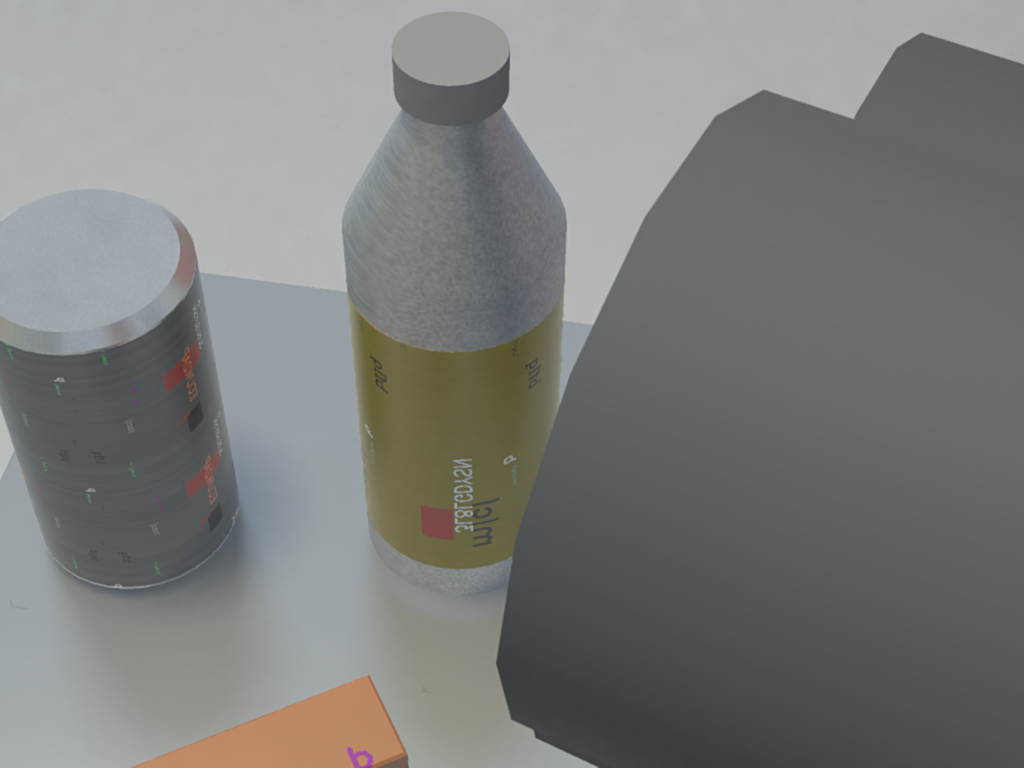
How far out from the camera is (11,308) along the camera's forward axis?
0.487m

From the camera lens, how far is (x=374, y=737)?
448 millimetres

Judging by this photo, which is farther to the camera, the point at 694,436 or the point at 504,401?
the point at 504,401

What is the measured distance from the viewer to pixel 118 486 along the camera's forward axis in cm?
52.8

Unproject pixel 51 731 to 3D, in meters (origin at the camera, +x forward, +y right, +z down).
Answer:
(0.538, -0.141, 0.107)

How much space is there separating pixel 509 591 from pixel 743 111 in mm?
78

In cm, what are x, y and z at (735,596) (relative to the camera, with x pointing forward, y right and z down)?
(22.5, 2.9, 2.7)

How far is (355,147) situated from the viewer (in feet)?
6.592

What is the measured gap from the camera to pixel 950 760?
220mm

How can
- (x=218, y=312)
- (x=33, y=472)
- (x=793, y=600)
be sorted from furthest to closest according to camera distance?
1. (x=218, y=312)
2. (x=33, y=472)
3. (x=793, y=600)

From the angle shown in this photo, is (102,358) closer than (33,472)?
Yes

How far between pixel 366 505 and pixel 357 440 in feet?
0.137

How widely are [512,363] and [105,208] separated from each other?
130 mm

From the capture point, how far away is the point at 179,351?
50.5 cm

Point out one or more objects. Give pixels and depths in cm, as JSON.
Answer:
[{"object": "can", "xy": [113, 387], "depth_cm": 49.6}]

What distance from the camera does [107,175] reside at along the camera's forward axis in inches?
77.73

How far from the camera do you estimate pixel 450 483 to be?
52.7 cm
